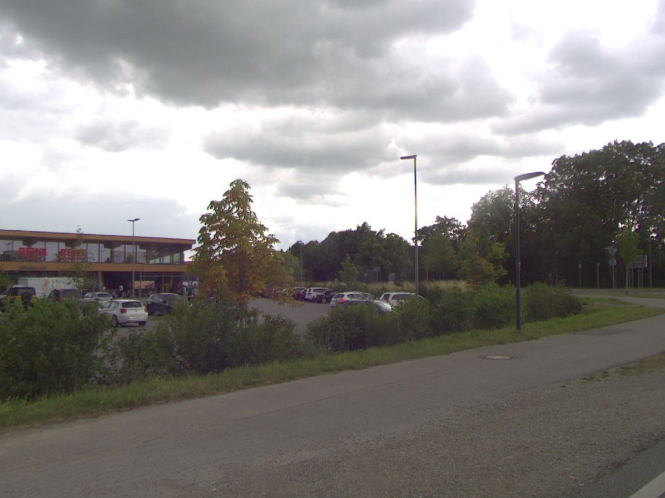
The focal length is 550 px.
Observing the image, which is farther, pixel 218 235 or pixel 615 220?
pixel 615 220

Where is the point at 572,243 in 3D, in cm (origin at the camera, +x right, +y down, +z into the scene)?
(2644, -54, 6395)

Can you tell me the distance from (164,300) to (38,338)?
29.4m

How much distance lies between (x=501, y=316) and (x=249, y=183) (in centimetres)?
973

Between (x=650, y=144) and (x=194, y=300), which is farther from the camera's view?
(x=650, y=144)

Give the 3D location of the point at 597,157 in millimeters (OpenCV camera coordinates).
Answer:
(30661, -10252, 67581)

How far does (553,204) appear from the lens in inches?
2630

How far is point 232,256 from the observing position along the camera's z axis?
1532 centimetres

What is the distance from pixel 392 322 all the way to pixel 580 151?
202 feet

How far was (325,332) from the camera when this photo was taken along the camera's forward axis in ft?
54.1

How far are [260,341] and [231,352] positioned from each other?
67 centimetres

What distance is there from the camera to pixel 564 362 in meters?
9.81

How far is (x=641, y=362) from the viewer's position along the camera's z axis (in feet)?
32.5

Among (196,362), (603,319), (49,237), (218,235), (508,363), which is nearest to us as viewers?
(508,363)

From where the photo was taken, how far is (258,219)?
51.0ft

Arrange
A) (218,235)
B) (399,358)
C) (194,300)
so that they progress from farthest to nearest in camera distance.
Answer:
(218,235) > (194,300) > (399,358)

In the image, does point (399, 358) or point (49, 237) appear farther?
point (49, 237)

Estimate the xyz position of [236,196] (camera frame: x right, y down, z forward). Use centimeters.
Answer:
(-273, -142, 1537)

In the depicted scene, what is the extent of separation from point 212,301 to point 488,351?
6.39m

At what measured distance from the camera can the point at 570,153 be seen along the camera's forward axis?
6968 cm

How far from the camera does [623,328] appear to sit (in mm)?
15667

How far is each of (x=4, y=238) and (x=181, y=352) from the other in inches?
2518

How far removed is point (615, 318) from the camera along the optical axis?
18.6 m
